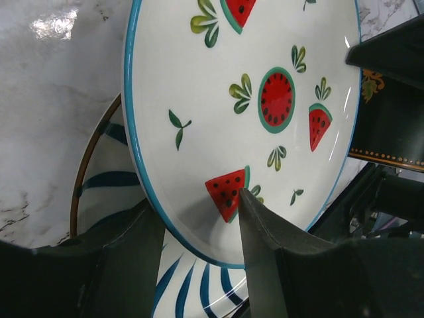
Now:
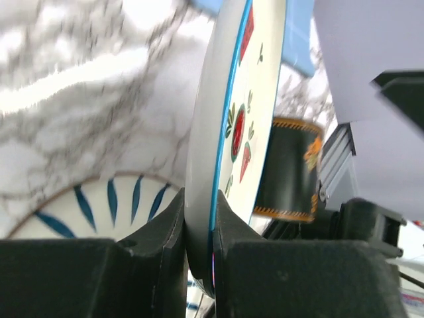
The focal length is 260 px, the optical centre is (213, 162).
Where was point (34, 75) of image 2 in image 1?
out of view
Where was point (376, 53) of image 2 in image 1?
out of view
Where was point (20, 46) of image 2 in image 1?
out of view
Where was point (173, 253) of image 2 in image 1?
on the gripper
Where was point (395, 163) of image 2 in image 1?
out of view
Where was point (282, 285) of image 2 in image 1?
on the gripper
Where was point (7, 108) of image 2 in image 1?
out of view
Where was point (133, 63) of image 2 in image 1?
out of view
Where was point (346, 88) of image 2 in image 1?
out of view
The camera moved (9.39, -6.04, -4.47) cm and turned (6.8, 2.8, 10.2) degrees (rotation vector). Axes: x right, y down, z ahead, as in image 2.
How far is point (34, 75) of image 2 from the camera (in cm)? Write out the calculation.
Match in image 1: out of view, so can't triangulate
Depth ~ 19.3 cm
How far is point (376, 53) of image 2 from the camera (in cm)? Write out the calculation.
Match in image 1: out of view, so can't triangulate
Depth ~ 51.6 cm
